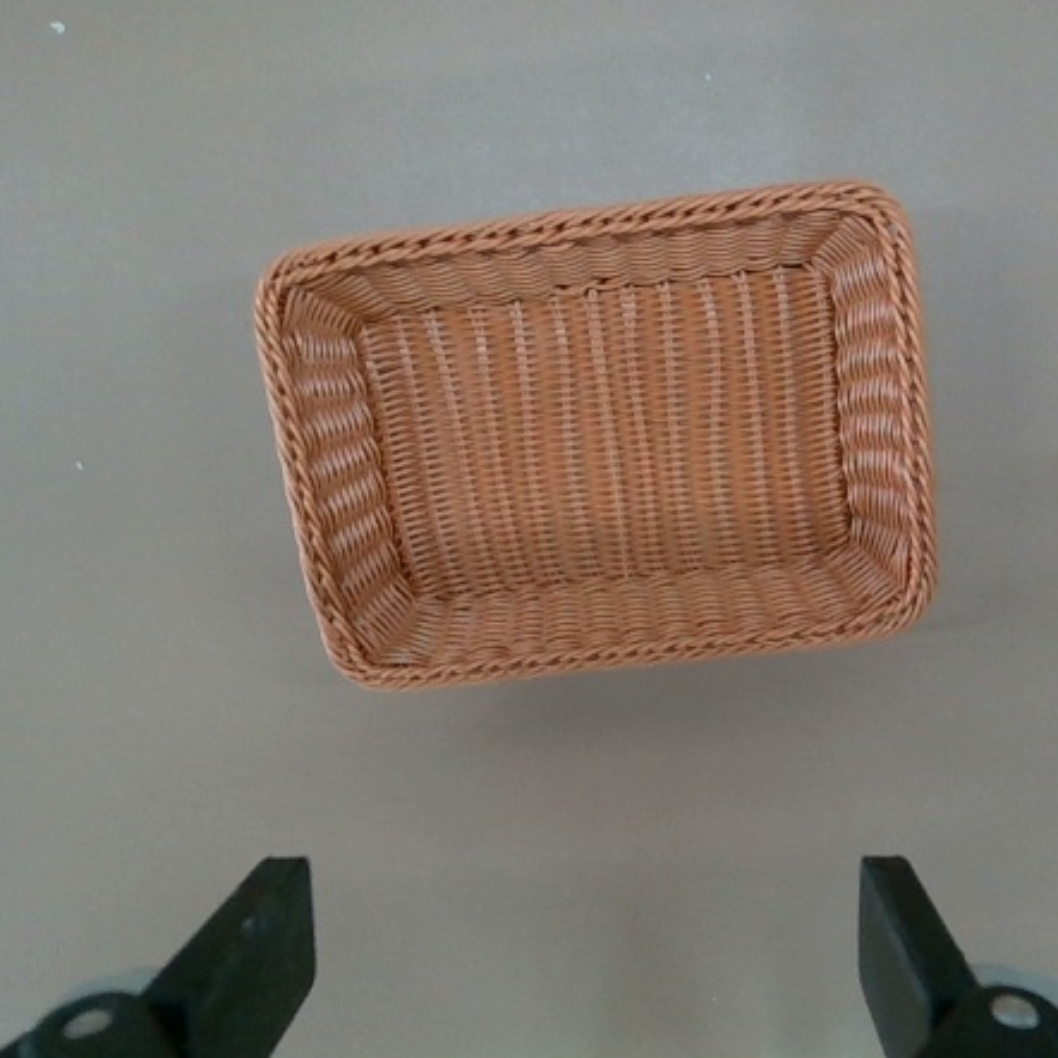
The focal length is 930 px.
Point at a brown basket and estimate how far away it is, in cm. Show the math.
Position in the image: (621, 434)
Opposite edges: (286, 469), (925, 403)
Size in the image = √((925 − 286)² + (469 − 403)²) = 642 px
True size ≈ 34.1 cm
Distance = focal length × true size ÷ size in the image = 930 × 34.1 ÷ 642 = 49.4 cm
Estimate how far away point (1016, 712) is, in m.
0.588
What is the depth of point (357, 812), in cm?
60.2
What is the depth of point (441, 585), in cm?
56.7
